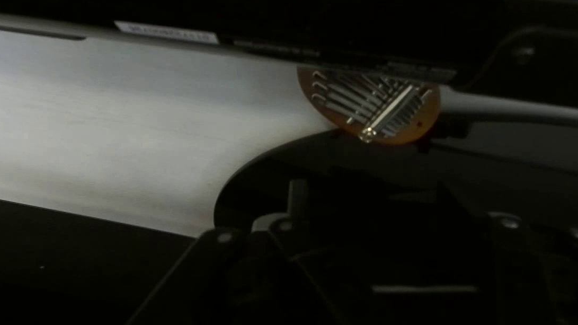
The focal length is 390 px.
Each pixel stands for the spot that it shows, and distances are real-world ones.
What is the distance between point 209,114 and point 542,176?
18.6cm

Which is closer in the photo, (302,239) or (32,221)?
(302,239)

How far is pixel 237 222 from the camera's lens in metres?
0.263

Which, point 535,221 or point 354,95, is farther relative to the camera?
point 535,221

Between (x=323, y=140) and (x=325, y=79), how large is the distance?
0.049 m

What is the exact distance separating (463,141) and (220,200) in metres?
0.152

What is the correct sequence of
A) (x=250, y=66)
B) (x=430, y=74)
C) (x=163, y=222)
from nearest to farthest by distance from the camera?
(x=430, y=74), (x=250, y=66), (x=163, y=222)

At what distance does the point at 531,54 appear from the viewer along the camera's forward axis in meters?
0.095

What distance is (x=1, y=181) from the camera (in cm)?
29.5

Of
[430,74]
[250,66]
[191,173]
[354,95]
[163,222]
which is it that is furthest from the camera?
[163,222]

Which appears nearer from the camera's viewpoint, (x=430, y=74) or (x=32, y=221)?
(x=430, y=74)

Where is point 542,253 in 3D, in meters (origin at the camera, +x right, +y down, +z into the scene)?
(0.067, 0.024, 0.100)

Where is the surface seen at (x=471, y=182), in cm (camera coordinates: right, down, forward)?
(10.3, 1.1, 21.5)

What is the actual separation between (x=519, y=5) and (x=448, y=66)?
0.021 metres

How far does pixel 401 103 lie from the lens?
17.2cm

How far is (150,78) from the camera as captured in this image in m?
0.217

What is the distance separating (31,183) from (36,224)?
3.18 inches

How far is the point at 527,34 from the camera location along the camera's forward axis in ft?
0.301

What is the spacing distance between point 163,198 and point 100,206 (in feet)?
0.179

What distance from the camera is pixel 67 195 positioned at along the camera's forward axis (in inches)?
11.57

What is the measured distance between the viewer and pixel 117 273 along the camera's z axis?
20.7cm

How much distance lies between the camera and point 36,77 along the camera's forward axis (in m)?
0.231

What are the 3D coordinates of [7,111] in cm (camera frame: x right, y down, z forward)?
(-17.7, -3.3, 25.2)
